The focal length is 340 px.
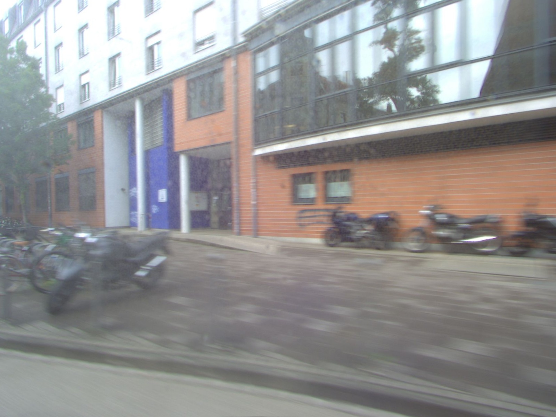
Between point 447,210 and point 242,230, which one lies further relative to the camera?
point 242,230

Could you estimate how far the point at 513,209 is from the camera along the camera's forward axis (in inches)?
335

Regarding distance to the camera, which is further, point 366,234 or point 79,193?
point 79,193

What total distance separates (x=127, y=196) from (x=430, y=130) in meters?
17.8

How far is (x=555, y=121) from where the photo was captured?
810cm

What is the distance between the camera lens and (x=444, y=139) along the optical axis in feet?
30.6

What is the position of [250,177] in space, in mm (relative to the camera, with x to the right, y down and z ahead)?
(-1080, -1139, 13146)

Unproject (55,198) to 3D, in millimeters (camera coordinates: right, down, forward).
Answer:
(-16050, -681, 23590)

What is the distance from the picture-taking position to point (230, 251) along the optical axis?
10242 mm

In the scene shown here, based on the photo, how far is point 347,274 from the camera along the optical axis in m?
6.79

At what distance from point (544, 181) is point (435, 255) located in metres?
2.80

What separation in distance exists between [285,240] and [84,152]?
626 inches

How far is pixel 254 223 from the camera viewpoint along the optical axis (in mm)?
12860

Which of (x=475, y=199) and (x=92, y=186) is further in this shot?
(x=92, y=186)

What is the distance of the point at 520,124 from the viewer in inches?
333

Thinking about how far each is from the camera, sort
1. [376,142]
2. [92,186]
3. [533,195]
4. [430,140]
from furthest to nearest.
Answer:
1. [92,186]
2. [376,142]
3. [430,140]
4. [533,195]

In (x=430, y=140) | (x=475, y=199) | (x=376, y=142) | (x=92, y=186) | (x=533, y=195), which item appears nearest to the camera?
(x=533, y=195)

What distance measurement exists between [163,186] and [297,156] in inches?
327

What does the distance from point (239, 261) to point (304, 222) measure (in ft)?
12.7

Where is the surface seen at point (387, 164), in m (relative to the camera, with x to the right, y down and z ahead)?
(3.17, -1.21, 10.16)

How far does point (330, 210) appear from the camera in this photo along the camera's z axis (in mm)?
11197

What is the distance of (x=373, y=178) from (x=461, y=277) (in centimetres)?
446

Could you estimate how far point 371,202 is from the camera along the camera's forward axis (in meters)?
10.4
